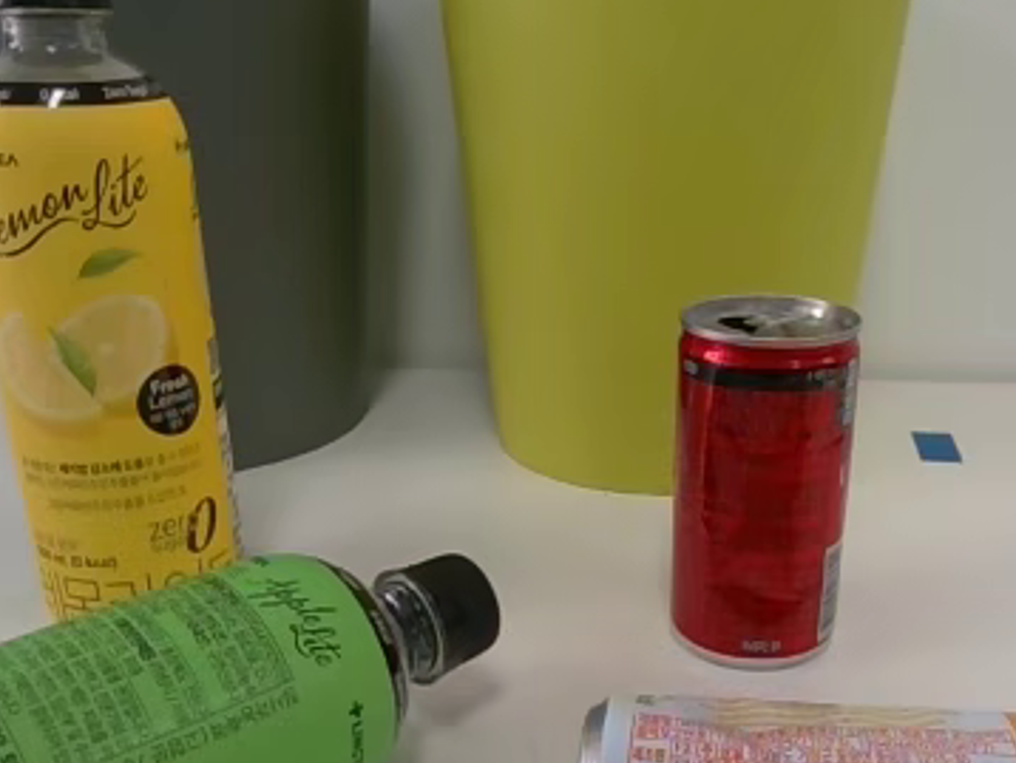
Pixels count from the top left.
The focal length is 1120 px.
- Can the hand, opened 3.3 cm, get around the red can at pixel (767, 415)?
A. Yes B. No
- B.
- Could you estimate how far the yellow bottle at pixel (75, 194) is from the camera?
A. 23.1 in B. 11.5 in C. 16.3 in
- B.
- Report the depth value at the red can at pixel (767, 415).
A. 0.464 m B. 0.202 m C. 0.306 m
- C.
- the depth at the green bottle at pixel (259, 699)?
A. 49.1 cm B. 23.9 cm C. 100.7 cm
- B.
